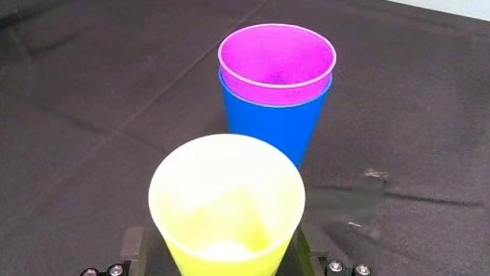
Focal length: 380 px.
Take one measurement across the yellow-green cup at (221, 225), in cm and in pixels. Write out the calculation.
Real span ≈ 5.9 cm
Edge pixels: (170, 252), (302, 185)
Span in pixels = √((302 − 170)² + (252 − 185)²) = 148 px
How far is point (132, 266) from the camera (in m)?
0.141
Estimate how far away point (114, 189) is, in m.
0.264
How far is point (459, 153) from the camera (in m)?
0.270
